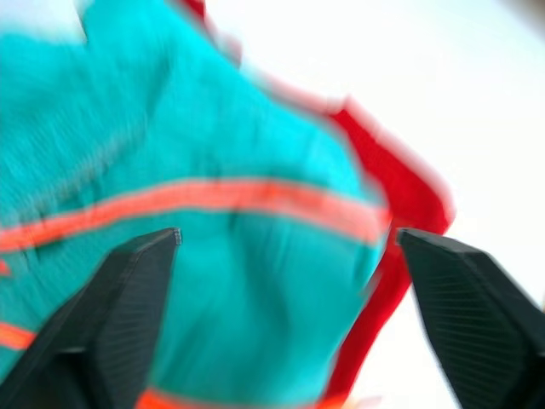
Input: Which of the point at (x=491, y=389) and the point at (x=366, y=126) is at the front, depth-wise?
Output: point at (x=491, y=389)
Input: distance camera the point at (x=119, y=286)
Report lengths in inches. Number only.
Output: 2.6
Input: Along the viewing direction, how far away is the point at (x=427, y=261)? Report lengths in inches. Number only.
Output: 3.6
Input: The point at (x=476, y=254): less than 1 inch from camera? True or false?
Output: False.
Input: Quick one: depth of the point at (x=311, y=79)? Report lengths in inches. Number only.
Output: 8.6
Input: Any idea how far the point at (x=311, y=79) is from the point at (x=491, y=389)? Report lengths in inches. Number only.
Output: 7.6
